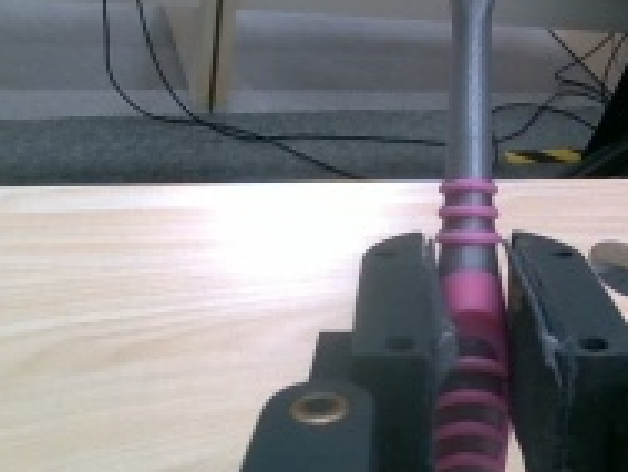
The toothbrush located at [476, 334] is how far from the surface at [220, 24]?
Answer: 143.2 centimetres.
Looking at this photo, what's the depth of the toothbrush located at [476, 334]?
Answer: 9.5 centimetres.
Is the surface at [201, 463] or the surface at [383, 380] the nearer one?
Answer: The surface at [383, 380].
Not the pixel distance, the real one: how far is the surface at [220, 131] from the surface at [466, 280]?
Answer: 149.1 centimetres.
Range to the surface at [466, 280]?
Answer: 10.3 centimetres.
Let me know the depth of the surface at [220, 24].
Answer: 144.9 centimetres.
